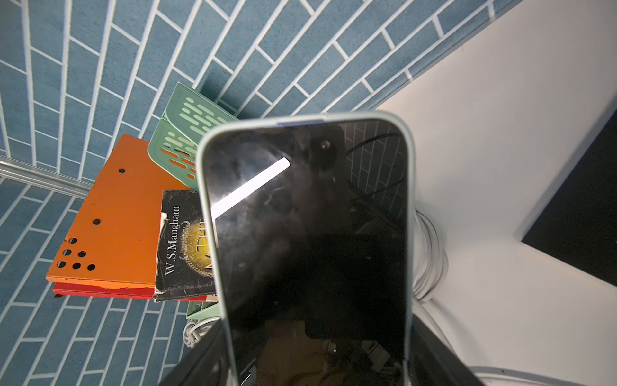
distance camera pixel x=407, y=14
31.8 centimetres.

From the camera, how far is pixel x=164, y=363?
58.9 centimetres.

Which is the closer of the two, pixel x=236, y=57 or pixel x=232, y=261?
Pixel x=232, y=261.

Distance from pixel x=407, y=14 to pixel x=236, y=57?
27.0 centimetres.

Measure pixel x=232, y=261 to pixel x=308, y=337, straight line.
4.1 centimetres.

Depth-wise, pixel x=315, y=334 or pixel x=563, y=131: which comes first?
Pixel x=315, y=334.

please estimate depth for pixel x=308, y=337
8.5 centimetres.

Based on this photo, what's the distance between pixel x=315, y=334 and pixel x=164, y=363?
74.3 centimetres.

